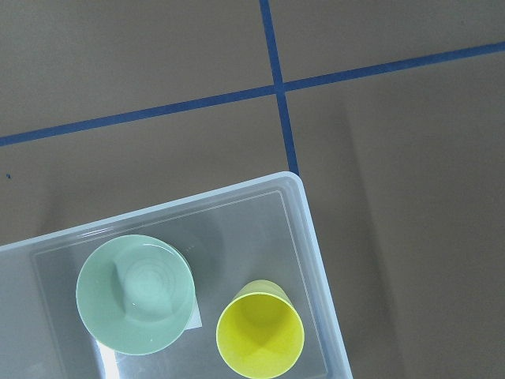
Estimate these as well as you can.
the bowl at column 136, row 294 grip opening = 118 millimetres
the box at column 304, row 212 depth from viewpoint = 320 millimetres
